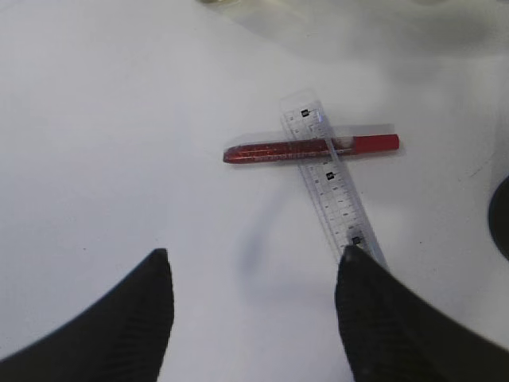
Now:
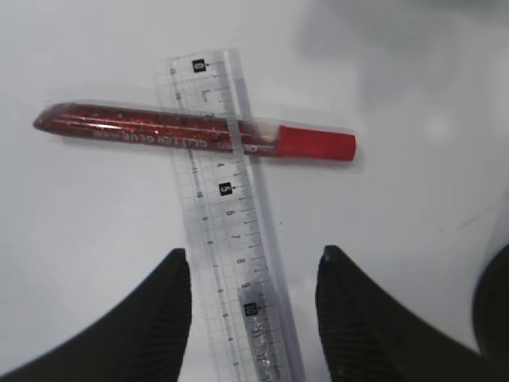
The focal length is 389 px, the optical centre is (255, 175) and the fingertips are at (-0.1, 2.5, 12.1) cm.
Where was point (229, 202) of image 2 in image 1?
[333, 182]
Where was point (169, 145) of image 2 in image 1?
[295, 158]
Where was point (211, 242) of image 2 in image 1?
[327, 206]
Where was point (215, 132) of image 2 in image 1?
[319, 146]
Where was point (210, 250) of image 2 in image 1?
[327, 211]
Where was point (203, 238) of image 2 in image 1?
[322, 205]
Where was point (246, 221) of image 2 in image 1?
[345, 191]
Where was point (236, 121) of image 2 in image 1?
[329, 138]
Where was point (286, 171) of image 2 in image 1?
[361, 161]
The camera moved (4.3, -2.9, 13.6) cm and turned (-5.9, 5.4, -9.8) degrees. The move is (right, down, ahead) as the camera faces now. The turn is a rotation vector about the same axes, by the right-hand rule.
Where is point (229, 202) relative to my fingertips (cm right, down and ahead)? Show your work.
Match in image 1: (333, 182)
Lens distortion: small
Without the rotation = (333, 182) rotated by (5.9, -5.4, 9.8) degrees = (297, 152)
Parallax in x = 297 - 229 = 68 px
Pixels from centre = 297 - 255 = 42 px
Depth = (focal length * move right - pixels from centre * move ahead) / parallax = (389 * 4.3 - 42 * 13.6) / 68 = (1672.7 - 571.2) / 68 = 1101.5 / 68 = 16.2 cm
Right of the camera = (x - centre x) * depth / focal length = (229 - 255) * 16.2 / 389 = -1.1 cm
Down from the camera = (y - centre y) * depth / focal length = (202 - 175) * 16.2 / 389 = 1.1 cm
From the fingertips = (right, down, depth) - fingertips = (-1.1, 1.1, 16.2) - (-0.1, 2.5, 12.1) = (-1.0, -1.4, 4.1) cm
Would the fingertips close on that exact spot? no
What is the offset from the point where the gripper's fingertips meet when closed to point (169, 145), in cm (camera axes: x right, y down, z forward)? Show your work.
Match in image 1: (295, 158)
Lens distortion: small
Without the rotation = (295, 158) rotated by (5.9, -5.4, 9.8) degrees = (264, 122)
Parallax in x = 264 - 169 = 95 px
Pixels from centre = 264 - 255 = 9 px
Depth = (focal length * move right - pixels from centre * move ahead) / parallax = (389 * 4.3 - 9 * 13.6) / 95 = (1672.7 - 122.4) / 95 = 1550.3 / 95 = 16.3 cm
Right of the camera = (x - centre x) * depth / focal length = (169 - 255) * 16.3 / 389 = -3.6 cm
Down from the camera = (y - centre y) * depth / focal length = (145 - 175) * 16.3 / 389 = -1.3 cm
From the fingertips = (right, down, depth) - fingertips = (-3.6, -1.3, 16.3) - (-0.1, 2.5, 12.1) = (-3.5, -3.8, 4.2) cm
Would the fingertips close on that exact spot? no
